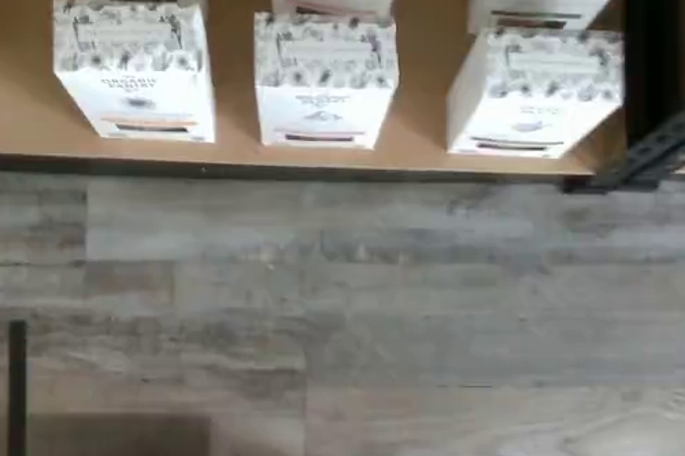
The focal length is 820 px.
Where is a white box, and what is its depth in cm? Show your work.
Pixel: (132, 60)
Opposite edges: (55, 70), (210, 70)
Span in the image = 210 - 55 = 155 px
Physical span: about 12.8 cm
Depth = focal length * physical span / span in the image = 820 * 12.8 / 155 = 67.7 cm
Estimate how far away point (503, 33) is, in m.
0.716
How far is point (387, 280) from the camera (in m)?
0.944
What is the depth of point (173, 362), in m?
0.922
